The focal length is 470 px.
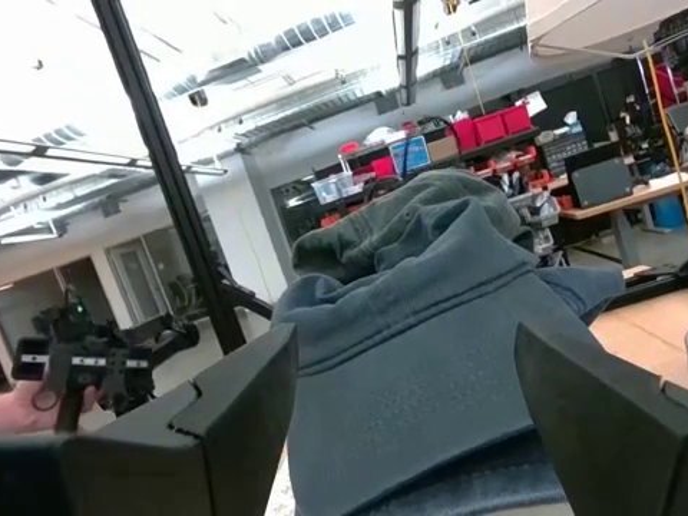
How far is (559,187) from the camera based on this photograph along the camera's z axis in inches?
97.42

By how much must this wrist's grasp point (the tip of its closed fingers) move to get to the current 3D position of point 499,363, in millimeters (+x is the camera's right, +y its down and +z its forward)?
(51, 25, 82)

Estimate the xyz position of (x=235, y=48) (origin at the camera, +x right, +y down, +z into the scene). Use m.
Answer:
(-0.975, -1.896, 4.196)

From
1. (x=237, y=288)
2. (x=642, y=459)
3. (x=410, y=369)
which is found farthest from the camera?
(x=237, y=288)

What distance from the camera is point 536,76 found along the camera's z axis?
5.154 meters

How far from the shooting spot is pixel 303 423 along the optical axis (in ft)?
0.719

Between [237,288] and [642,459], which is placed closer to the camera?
[642,459]

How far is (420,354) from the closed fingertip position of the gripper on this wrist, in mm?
103

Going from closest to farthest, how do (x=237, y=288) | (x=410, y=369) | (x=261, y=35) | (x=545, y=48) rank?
1. (x=410, y=369)
2. (x=545, y=48)
3. (x=237, y=288)
4. (x=261, y=35)

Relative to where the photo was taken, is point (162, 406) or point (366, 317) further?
point (366, 317)

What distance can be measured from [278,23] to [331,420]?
442.3 centimetres

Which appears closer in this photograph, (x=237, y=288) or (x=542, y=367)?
(x=542, y=367)

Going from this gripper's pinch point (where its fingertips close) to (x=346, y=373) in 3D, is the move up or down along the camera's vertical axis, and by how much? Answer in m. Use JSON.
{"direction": "down", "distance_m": 0.035}

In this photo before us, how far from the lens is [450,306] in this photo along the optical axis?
0.219 metres

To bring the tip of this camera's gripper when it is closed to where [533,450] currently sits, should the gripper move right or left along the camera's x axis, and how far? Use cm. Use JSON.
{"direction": "right", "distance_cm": 5.6}

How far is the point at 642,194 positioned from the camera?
2150 millimetres

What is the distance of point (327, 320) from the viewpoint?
0.232 meters

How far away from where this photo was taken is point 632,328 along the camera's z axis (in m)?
0.622

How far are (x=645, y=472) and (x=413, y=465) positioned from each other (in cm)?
12.8

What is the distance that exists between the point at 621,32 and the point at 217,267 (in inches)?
25.42

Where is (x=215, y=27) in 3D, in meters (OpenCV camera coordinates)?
(-1.077, -1.936, 3.912)

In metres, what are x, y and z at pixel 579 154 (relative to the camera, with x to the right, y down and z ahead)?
(1.159, -0.510, 2.220)

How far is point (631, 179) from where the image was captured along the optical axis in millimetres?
2207

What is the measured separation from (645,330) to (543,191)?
184.6cm

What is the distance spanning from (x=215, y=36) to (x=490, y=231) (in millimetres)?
4372

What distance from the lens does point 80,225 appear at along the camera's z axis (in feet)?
18.074

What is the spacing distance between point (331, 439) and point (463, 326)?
0.078 m
